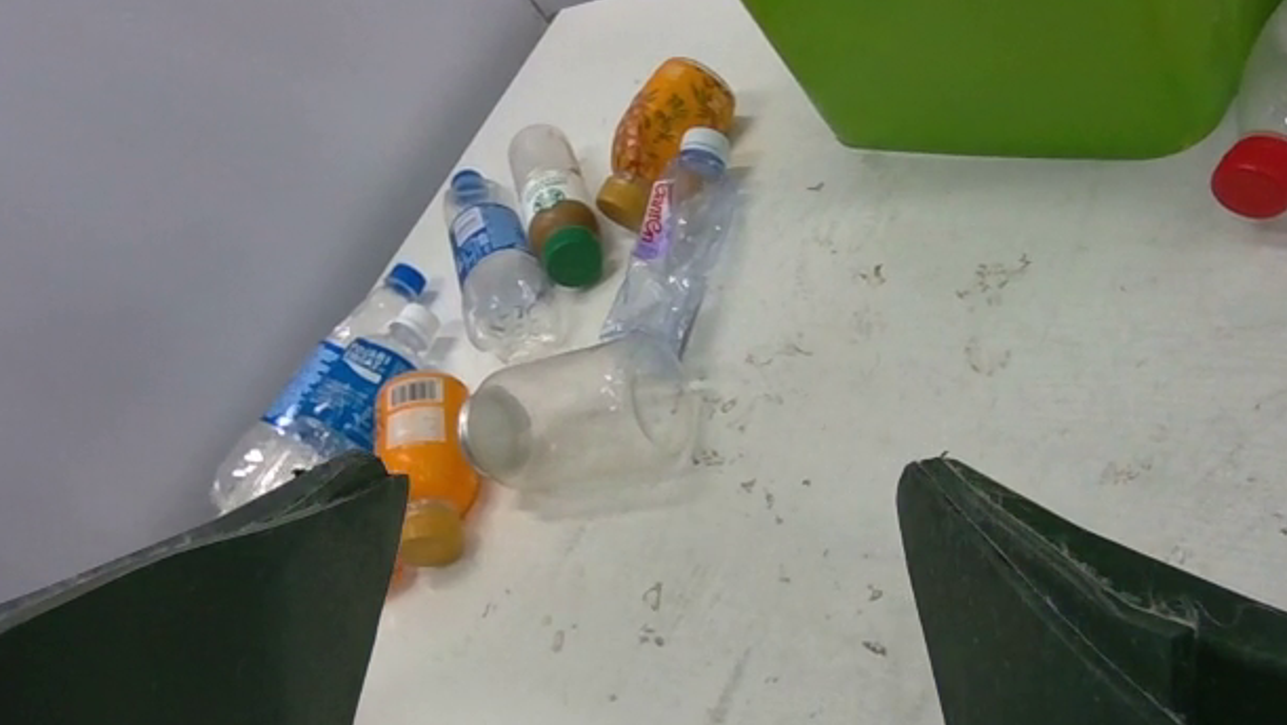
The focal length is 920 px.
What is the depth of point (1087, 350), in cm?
40.1
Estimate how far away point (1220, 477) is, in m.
0.339
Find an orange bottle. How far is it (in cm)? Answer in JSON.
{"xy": [420, 401], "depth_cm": 57.0}
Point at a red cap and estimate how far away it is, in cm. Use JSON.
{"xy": [1264, 169], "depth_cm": 35.5}
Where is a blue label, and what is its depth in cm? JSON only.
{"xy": [489, 228], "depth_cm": 66.4}
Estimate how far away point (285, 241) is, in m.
0.825
